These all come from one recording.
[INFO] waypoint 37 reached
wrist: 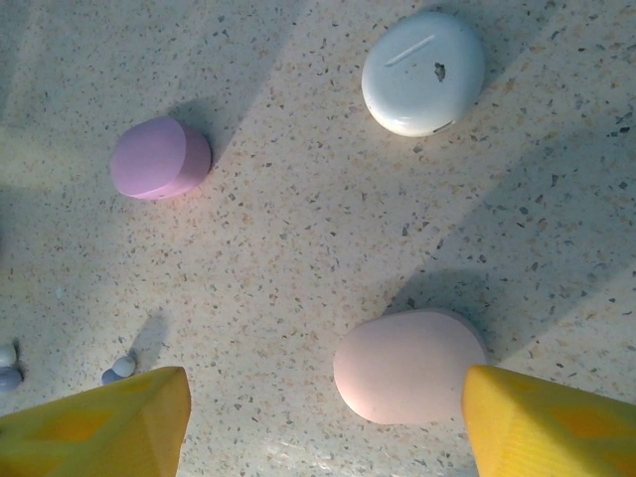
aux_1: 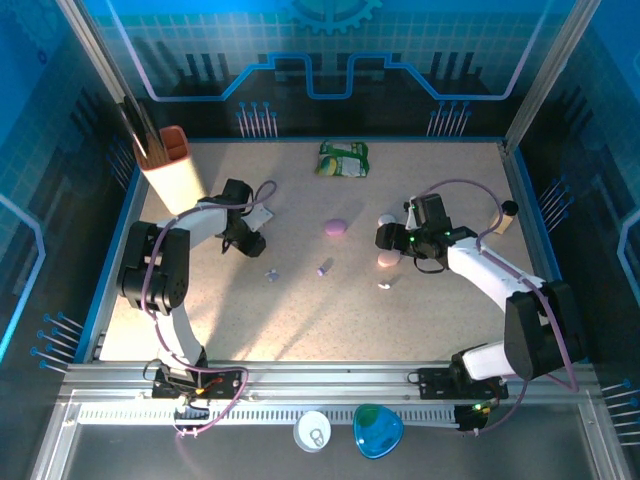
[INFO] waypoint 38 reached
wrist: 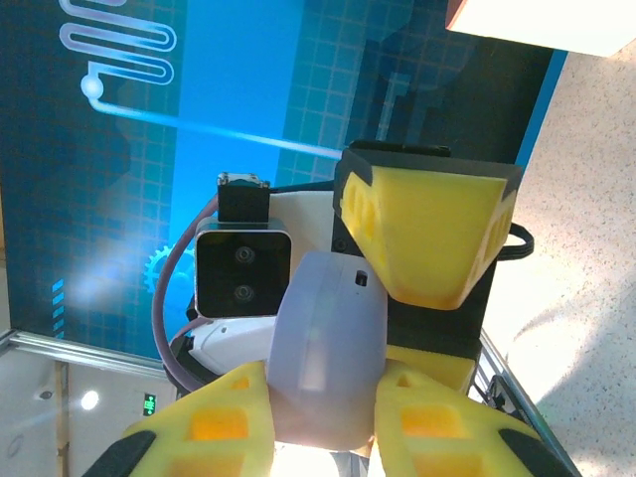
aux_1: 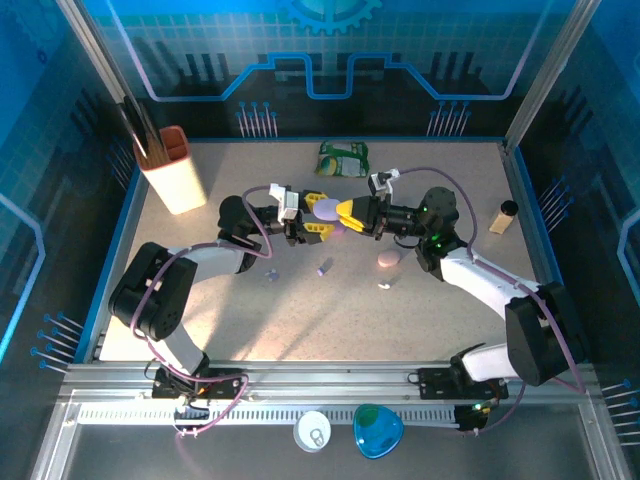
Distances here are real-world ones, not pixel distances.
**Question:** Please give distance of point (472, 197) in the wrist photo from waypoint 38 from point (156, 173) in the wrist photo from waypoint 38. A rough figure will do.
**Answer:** 735 millimeters

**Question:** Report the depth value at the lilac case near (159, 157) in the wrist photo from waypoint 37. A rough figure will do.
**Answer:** 205 millimeters

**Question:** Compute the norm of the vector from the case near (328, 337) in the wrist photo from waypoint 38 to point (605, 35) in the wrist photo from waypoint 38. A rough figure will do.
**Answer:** 549 millimeters

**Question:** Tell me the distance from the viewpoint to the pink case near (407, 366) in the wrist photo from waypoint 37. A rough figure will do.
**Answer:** 144 millimeters

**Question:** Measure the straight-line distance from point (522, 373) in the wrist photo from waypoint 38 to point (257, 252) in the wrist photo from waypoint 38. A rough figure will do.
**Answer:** 488 millimeters

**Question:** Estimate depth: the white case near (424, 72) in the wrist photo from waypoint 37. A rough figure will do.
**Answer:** 152 millimeters

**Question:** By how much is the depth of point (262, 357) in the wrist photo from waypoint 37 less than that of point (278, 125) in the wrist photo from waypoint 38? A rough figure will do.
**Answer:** 486 millimeters

